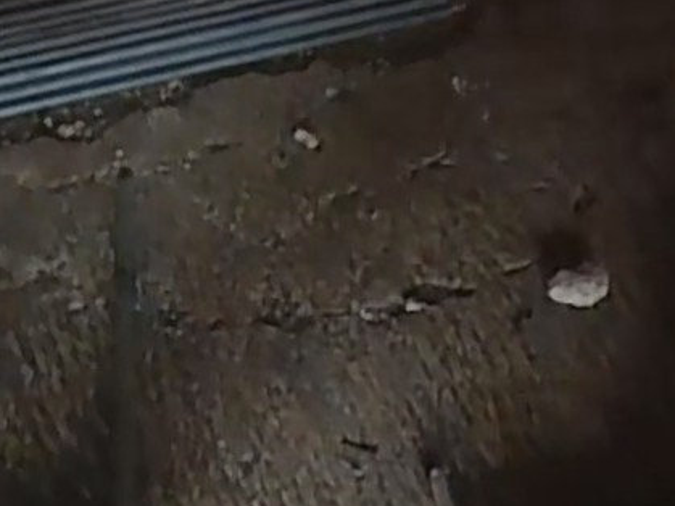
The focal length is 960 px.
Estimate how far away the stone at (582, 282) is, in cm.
64.1
